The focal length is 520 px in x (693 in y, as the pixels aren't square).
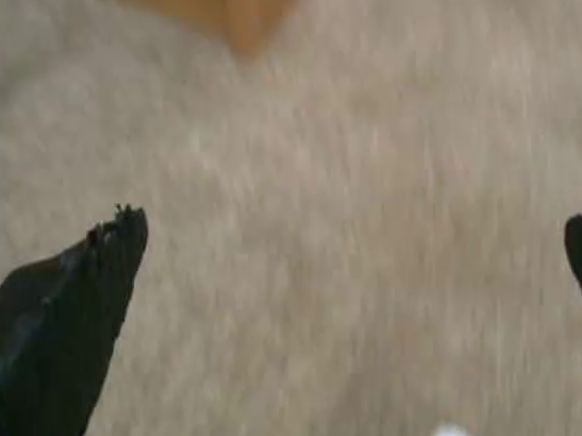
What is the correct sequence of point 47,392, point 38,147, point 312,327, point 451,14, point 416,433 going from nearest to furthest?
point 47,392
point 416,433
point 312,327
point 38,147
point 451,14

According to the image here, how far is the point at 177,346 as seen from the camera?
29.0 centimetres

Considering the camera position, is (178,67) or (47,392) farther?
(178,67)

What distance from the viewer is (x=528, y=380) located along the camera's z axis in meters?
0.264

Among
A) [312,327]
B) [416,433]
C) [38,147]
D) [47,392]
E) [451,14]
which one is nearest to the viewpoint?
[47,392]

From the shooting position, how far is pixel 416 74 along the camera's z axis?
1.313 feet

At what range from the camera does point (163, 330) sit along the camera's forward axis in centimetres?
29.6

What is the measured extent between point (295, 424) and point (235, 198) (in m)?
0.128

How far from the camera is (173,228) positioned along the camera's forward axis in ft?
1.099

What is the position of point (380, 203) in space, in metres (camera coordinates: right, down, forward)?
(0.059, -0.007, 0.334)

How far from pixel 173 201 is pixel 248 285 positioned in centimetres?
7.5

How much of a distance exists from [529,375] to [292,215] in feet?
0.514

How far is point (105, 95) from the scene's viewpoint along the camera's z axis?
1.348ft

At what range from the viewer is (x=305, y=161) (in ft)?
1.179

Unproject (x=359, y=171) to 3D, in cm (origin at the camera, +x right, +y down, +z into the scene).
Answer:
(4.7, -2.3, 35.0)

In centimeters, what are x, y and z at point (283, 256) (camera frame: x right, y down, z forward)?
(-0.4, 1.8, 31.8)

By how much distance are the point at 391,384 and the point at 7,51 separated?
38.6 centimetres

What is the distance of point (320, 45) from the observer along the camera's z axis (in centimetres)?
42.9

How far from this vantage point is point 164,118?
15.47 inches

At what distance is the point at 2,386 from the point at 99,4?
0.457 metres

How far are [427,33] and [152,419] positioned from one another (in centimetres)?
31.3

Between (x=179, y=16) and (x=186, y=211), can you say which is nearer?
(x=186, y=211)

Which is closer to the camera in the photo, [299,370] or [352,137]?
[299,370]
